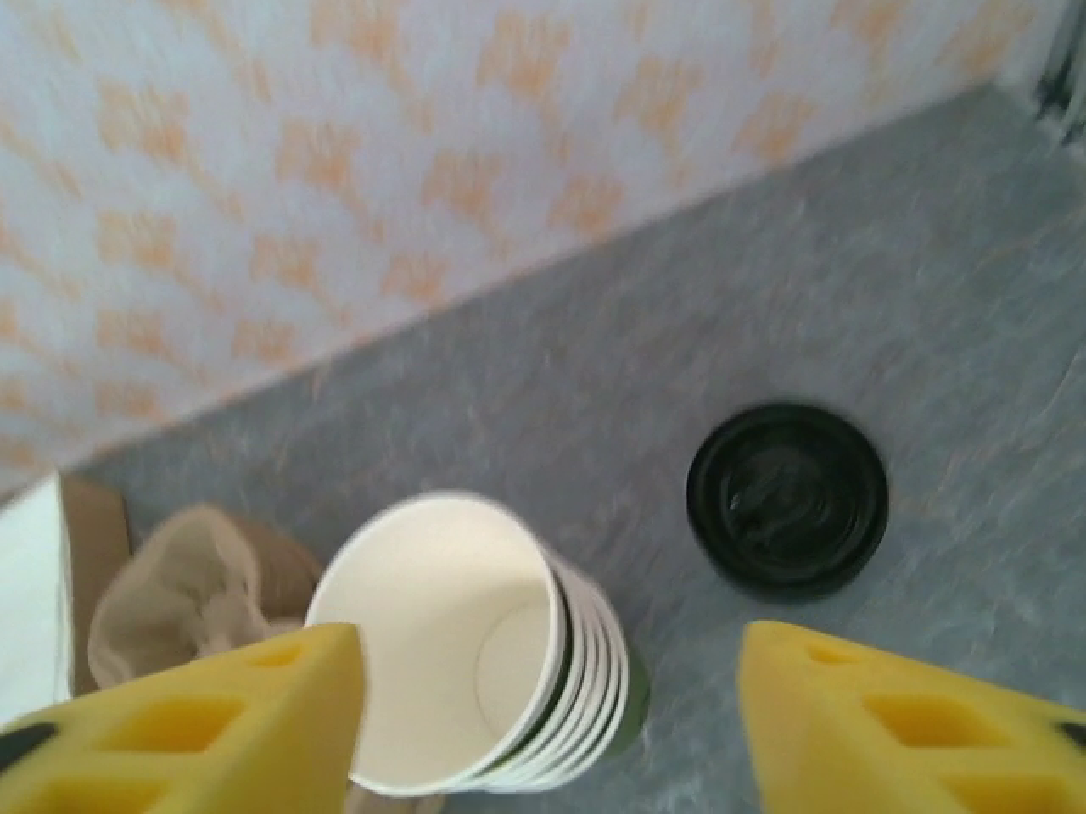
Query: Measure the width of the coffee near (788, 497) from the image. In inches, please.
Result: Somewhere near 3.5 inches.
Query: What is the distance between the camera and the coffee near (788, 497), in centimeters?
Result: 32.7 centimeters, roughly.
